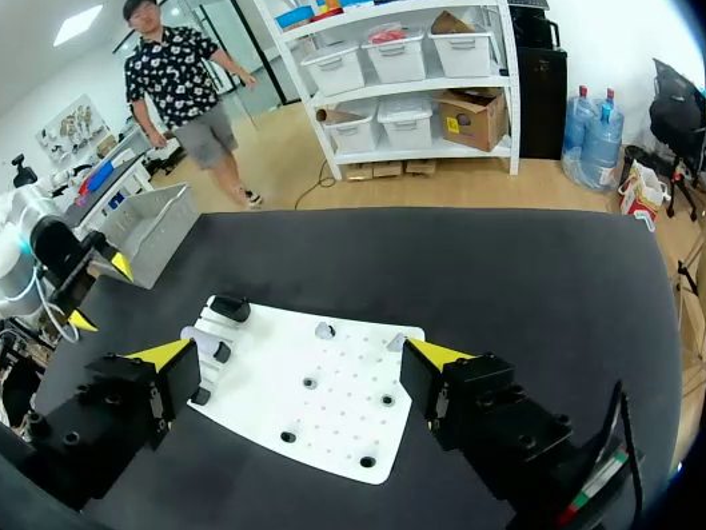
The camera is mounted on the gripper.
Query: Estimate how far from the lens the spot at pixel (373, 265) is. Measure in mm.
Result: 349
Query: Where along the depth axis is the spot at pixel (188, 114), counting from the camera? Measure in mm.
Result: 1187
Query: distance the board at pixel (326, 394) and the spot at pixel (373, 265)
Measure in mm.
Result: 164
